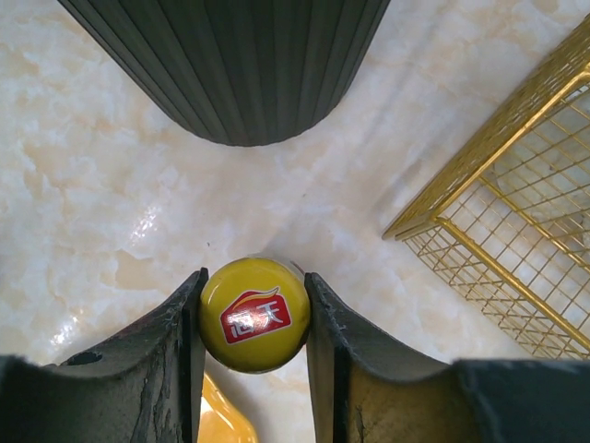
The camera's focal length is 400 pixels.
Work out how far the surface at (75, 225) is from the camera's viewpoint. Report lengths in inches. 12.0 inches.
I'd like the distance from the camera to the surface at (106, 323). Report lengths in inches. 11.5 inches.
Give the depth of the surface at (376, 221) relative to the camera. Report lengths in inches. 12.2 inches.
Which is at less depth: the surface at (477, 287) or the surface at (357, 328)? The surface at (357, 328).
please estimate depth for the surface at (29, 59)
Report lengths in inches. 12.9 inches.
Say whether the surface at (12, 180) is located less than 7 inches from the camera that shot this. No.
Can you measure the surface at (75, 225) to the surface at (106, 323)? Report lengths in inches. 3.2 inches.
